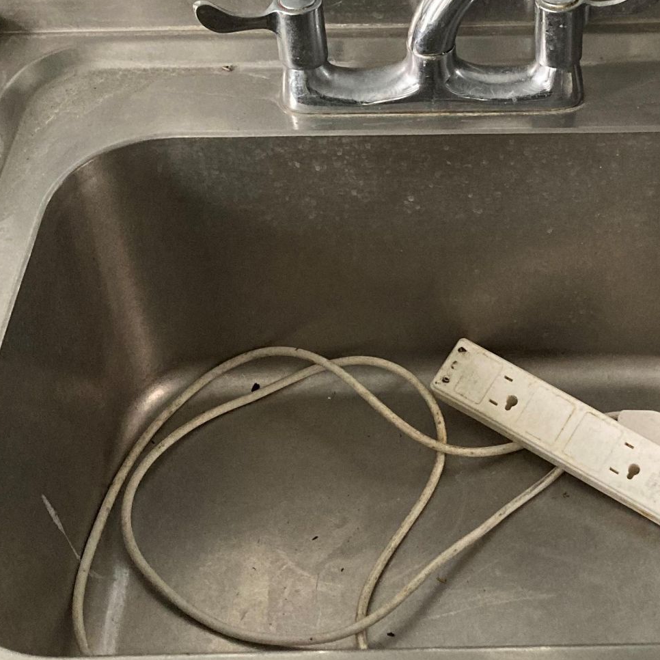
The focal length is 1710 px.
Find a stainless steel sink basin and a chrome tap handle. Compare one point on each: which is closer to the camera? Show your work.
Stainless steel sink basin: pixel (401, 290), depth ≈ 119.3 cm
Chrome tap handle: pixel (279, 21), depth ≈ 104.4 cm
Comparison: 104.4 < 119.3
Closer: chrome tap handle
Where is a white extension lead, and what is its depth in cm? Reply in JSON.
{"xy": [438, 443], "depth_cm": 116.0}
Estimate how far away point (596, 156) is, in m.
1.120
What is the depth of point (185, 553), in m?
1.137
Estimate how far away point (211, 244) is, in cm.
116.1
